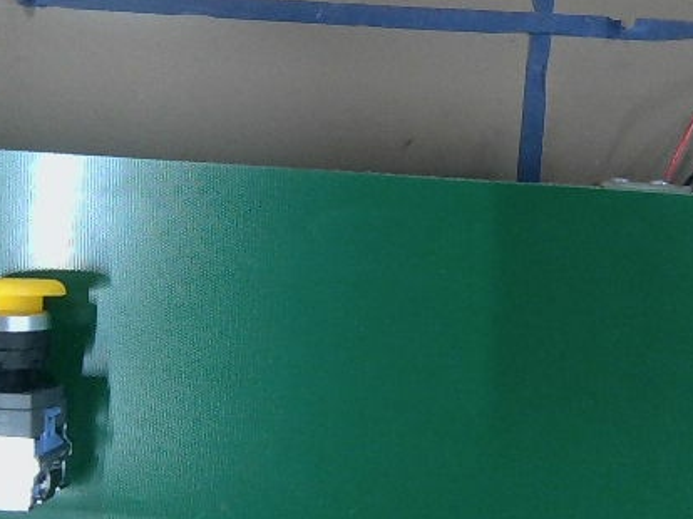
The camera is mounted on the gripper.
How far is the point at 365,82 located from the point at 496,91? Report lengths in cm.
5.9cm
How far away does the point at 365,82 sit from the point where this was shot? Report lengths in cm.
35.7cm
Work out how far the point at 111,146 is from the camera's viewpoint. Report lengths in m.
0.362m
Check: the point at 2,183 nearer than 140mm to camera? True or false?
False
